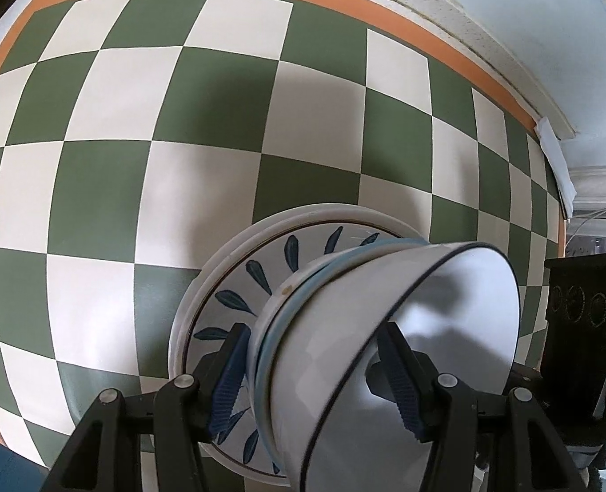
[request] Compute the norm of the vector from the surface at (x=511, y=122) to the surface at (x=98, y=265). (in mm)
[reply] 476
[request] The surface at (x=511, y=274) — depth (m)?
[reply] 0.100
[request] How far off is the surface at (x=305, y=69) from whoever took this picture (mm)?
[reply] 176
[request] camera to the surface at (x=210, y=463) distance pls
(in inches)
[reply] 6.4
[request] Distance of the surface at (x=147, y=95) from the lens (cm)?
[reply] 14.2
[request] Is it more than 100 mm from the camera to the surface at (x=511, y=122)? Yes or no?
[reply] Yes.
